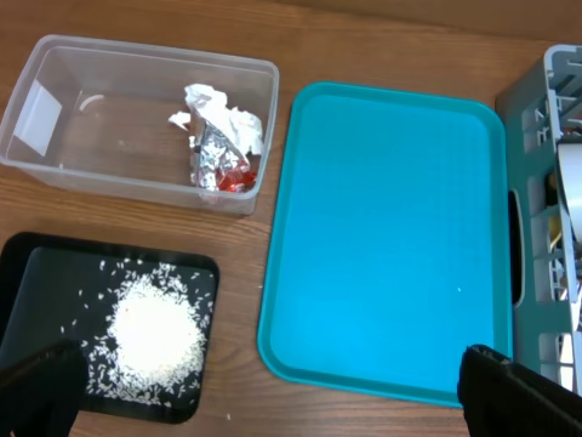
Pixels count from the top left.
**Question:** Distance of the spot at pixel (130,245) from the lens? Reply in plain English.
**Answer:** The spot at pixel (130,245) sits 47.3 cm from the camera.

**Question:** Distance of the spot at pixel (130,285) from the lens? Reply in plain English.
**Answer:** The spot at pixel (130,285) sits 49.1 cm from the camera.

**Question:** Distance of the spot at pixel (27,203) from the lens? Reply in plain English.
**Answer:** The spot at pixel (27,203) sits 52.1 cm from the camera.

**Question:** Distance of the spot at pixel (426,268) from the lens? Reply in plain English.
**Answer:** The spot at pixel (426,268) sits 51.5 cm from the camera.

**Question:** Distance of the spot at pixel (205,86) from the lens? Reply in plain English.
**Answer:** The spot at pixel (205,86) sits 52.9 cm from the camera.

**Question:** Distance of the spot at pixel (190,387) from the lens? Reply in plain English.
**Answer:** The spot at pixel (190,387) sits 46.1 cm from the camera.

